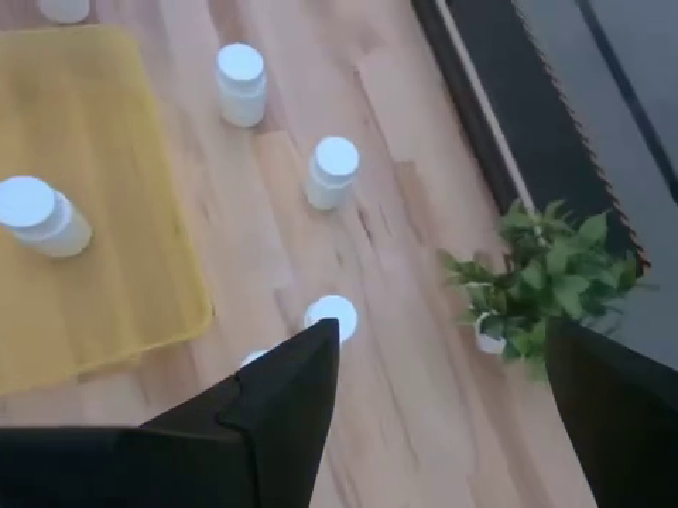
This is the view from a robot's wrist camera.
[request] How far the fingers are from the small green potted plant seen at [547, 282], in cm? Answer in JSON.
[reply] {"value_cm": 23.7}
